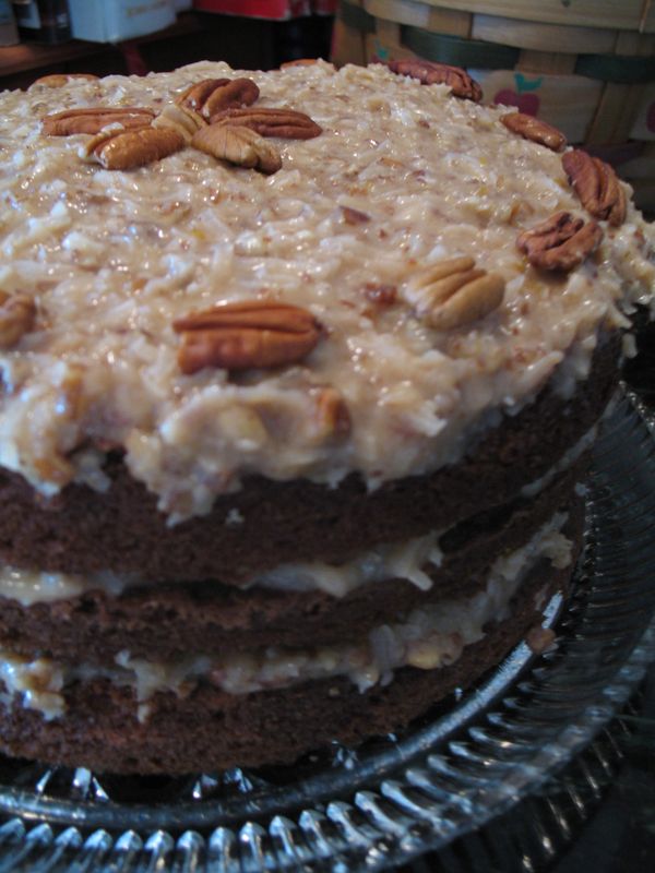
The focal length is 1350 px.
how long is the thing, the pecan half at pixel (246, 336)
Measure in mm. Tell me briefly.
31 millimetres.
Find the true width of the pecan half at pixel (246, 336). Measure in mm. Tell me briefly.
Probably around 15 millimetres.
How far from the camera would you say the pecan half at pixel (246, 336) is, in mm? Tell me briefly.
I'd estimate 294 millimetres.
